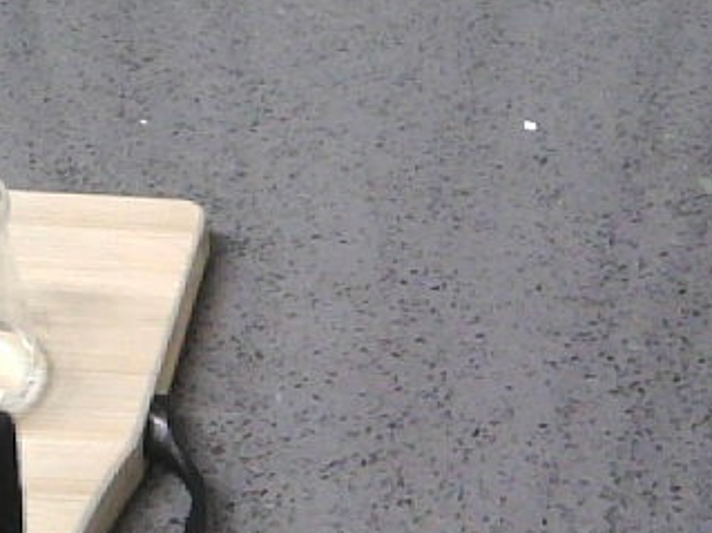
**Question:** Is pixel (x=342, y=170) more distant from the camera than 1000 millimeters?
**Answer:** no

**Question:** Can you measure pixel (x=146, y=148) to the bench near (x=628, y=119), in millimeters? Roughly is fine.
**Answer:** 190 millimeters

**Question:** Find the distance between the bench near (x=628, y=119) and the camera. (in millimeters) Roughly is fine.
**Answer:** 432 millimeters

**Question:** What distance is there between pixel (x=119, y=471) and pixel (x=342, y=170), in millimeters? Roughly is fine.
**Answer:** 158 millimeters

**Question:** Need depth of pixel (x=119, y=471) from the camera. (in millimeters) Roughly is fine.
**Answer:** 287 millimeters

**Question:** distance from camera to pixel (x=159, y=279), in millimeters? Roughly is fine.
**Answer:** 337 millimeters

